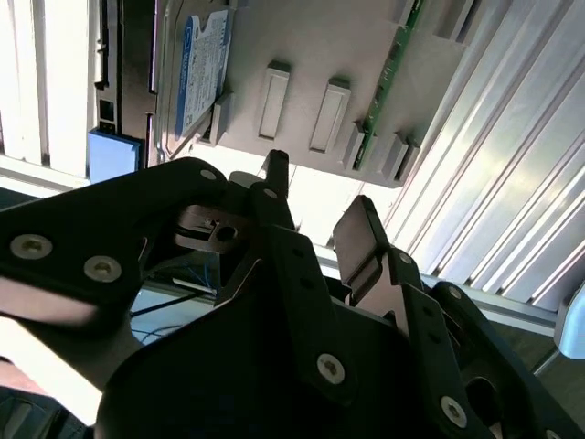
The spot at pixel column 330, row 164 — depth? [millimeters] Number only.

310

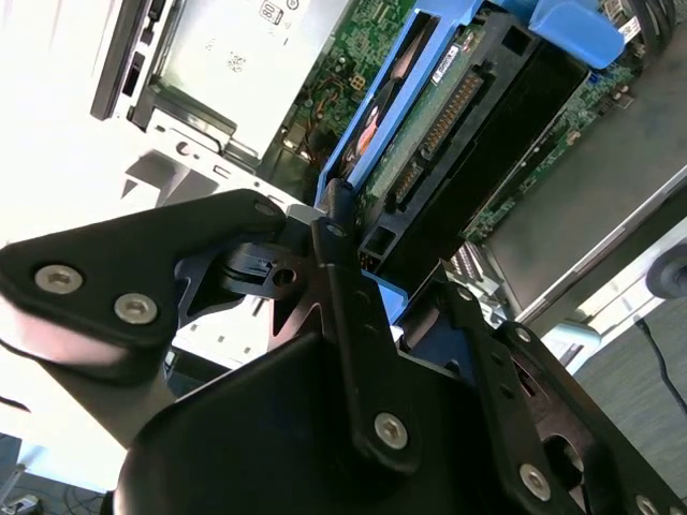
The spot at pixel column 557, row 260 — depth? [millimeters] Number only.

342

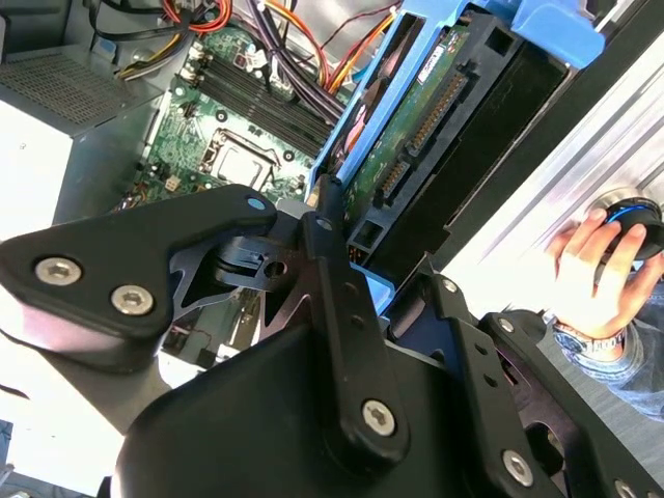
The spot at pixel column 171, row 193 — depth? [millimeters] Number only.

441

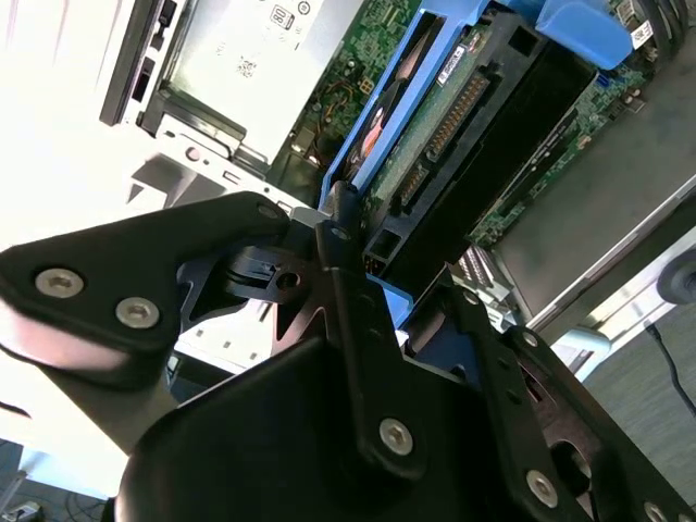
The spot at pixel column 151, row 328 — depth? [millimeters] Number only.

68

